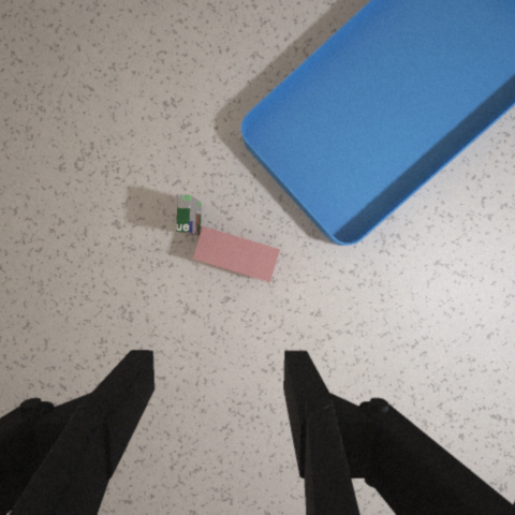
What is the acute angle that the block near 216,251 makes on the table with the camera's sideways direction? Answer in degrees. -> 17 degrees.
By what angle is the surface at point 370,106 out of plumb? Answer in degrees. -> 90 degrees.
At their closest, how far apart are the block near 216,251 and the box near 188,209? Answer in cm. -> 0.6 cm.
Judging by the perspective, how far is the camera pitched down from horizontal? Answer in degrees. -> 88 degrees.
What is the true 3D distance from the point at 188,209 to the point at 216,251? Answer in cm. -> 5.5 cm.
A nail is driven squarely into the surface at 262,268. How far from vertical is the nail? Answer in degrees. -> 0 degrees.
